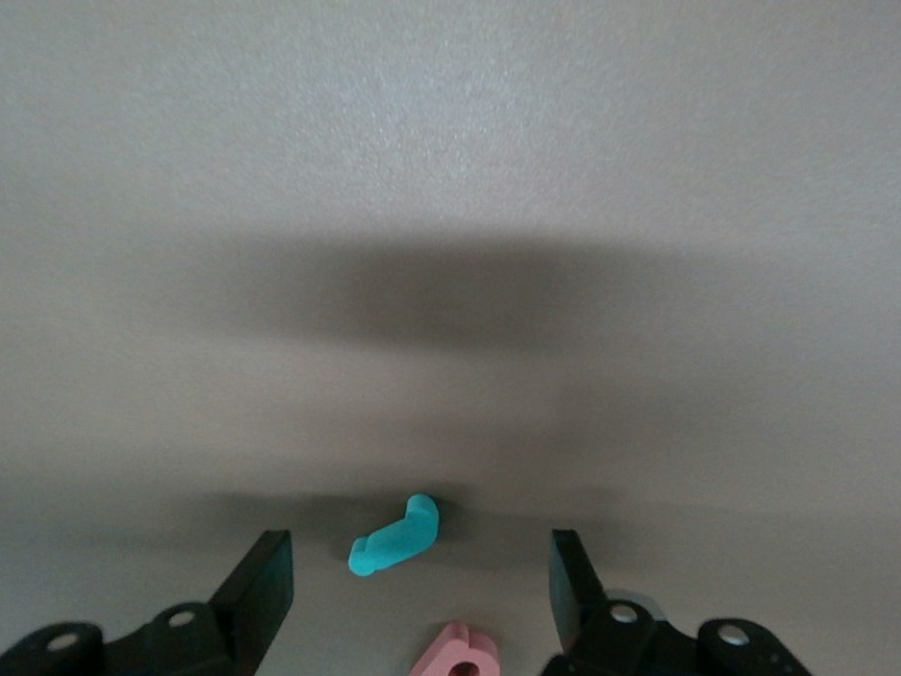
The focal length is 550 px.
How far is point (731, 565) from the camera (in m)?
0.185
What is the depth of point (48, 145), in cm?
14.7
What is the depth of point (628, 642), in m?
0.100
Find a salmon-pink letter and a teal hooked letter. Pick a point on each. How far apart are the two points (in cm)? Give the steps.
Salmon-pink letter: pixel (458, 649), depth ≈ 18.4 cm
Teal hooked letter: pixel (394, 535), depth ≈ 17.2 cm
Difference in the image plane ≈ 4.8 cm
Depth difference = 18.4 − 17.2 = 1.2 cm
Total distance = √(difference in the image plane² + depth difference²) = √(4.8² + 1.2²) = 4.9 cm
